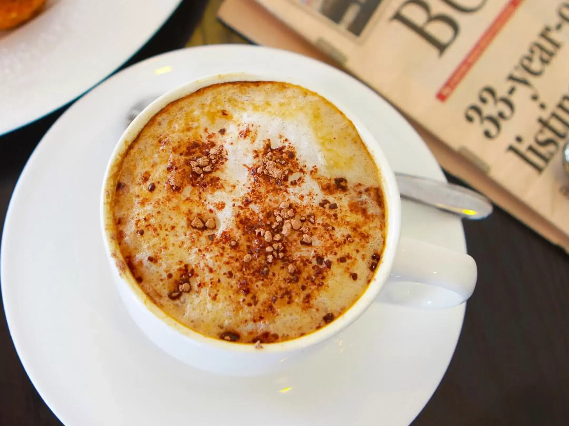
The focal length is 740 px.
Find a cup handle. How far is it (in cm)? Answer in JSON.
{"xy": [431, 274], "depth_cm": 21.8}
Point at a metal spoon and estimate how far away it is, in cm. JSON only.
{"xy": [414, 187], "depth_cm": 26.6}
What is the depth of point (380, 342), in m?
0.25
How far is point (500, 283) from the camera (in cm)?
30.7
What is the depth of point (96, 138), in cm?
27.0
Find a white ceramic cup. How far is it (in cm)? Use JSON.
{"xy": [288, 351], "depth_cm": 20.8}
